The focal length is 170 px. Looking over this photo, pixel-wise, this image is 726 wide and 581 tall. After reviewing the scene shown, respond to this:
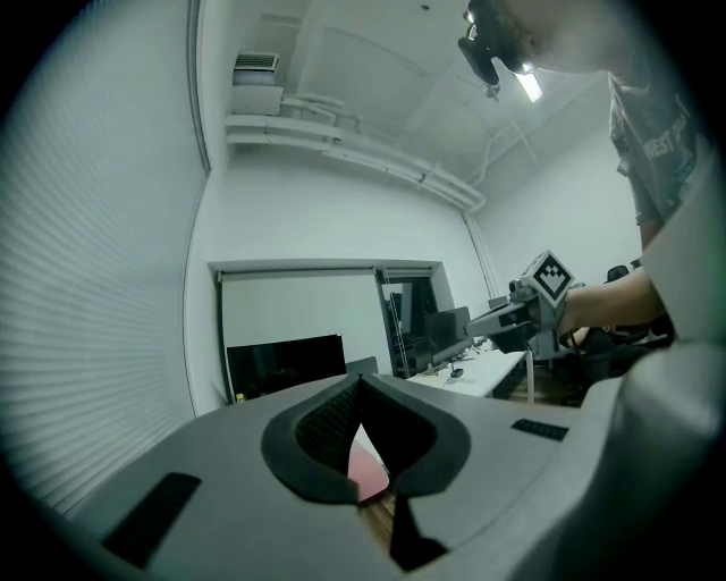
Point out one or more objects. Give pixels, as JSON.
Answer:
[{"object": "mat", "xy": [365, 469]}]

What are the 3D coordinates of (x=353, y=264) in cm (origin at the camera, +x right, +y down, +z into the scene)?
(-4.7, -21.3, 136.9)

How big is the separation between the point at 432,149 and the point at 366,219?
154.1 centimetres

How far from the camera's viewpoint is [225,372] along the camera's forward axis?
89.1 centimetres

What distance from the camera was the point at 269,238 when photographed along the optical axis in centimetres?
104.5

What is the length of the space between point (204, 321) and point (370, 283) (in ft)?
3.941

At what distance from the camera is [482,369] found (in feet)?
2.985

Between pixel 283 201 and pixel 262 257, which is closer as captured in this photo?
pixel 262 257

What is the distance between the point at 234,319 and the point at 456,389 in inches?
54.97

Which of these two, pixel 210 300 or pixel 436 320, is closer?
pixel 210 300

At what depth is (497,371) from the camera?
79.1cm

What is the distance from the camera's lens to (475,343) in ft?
4.705

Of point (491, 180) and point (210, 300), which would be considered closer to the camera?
point (210, 300)

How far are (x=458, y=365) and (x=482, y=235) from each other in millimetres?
2150

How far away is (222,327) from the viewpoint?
92.6 centimetres

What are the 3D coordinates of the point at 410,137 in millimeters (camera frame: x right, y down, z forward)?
(604, -1823, 1580)

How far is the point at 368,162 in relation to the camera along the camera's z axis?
4.426 ft

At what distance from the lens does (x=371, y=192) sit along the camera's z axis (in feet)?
5.107
